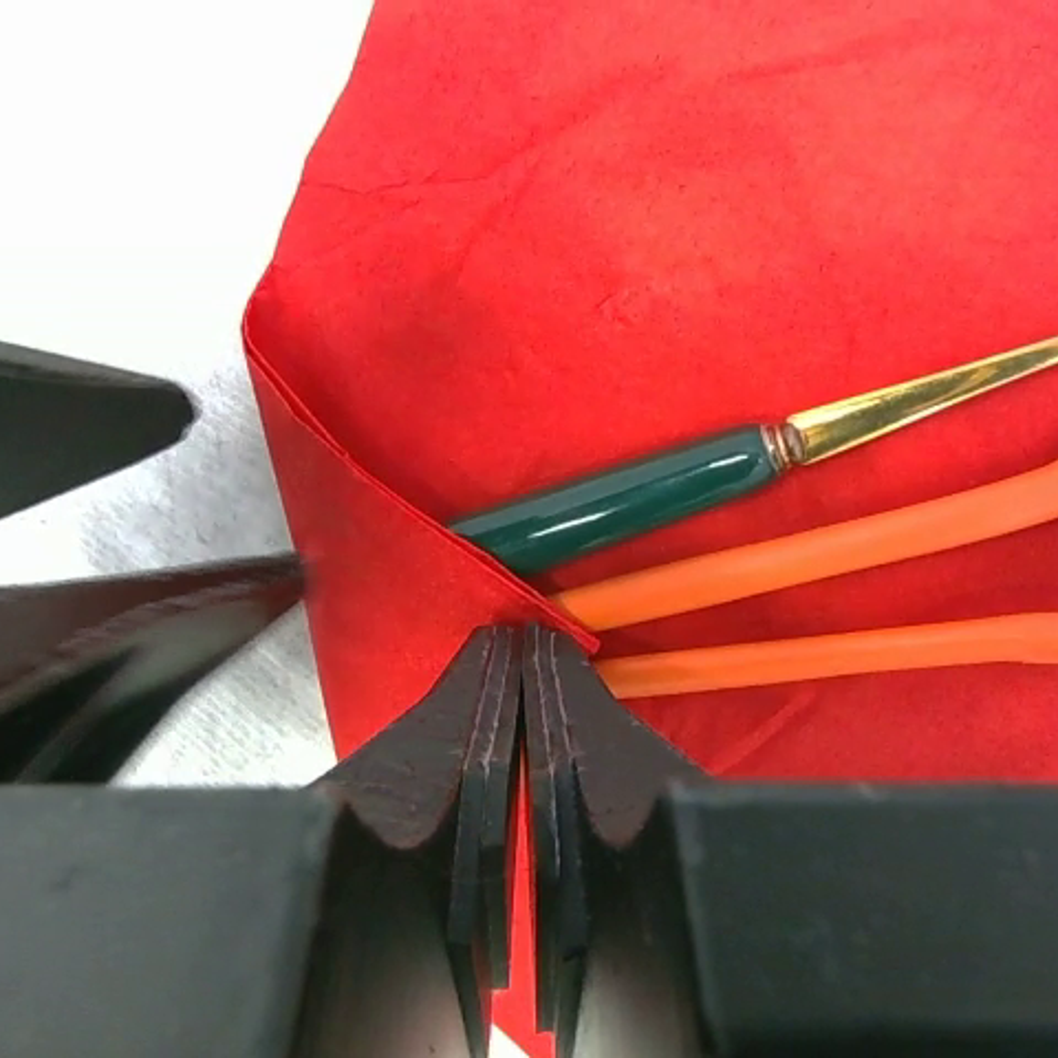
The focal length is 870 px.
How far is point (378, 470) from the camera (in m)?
0.165
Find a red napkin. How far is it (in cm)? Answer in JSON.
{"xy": [600, 232], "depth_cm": 14.3}
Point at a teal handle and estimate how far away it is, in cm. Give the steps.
Position in the image: (552, 527)
Opposite edges: (486, 549), (773, 448)
Size in the image = √((773 - 486)² + (549 - 448)²) = 304 px
True size ≈ 5.0 cm
Depth = focal length · true size / size in the image = 870 · 5.0 / 304 = 14.3 cm
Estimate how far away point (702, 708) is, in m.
0.152
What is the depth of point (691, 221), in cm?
13.8
